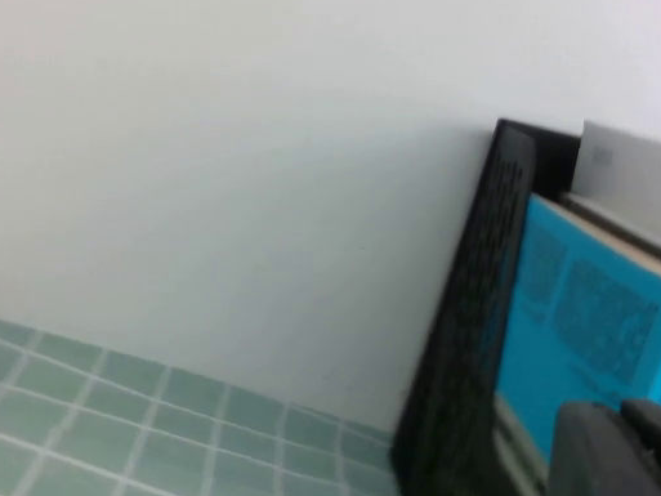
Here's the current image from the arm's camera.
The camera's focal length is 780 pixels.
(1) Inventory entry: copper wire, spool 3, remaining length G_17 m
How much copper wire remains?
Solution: The remaining length is G_17 m.
(2) is the spot at pixel column 588, row 424 behind the spot at pixel column 186, row 320 depth-wise
Answer yes or no.
Solution: no
(3) Estimate the camera's range to the light-blue book at column 590, row 330.
Solution: About 0.380 m.
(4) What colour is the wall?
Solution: White or pale grey.
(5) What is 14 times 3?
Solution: 14 times 3 is 42.
(6) How far away does the spot at pixel column 19, row 111 sit from the point where this was shot?
Solution: That's 0.564 m.
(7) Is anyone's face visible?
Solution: No, there is no face in view.
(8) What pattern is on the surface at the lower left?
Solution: It has a grid of pale lines.
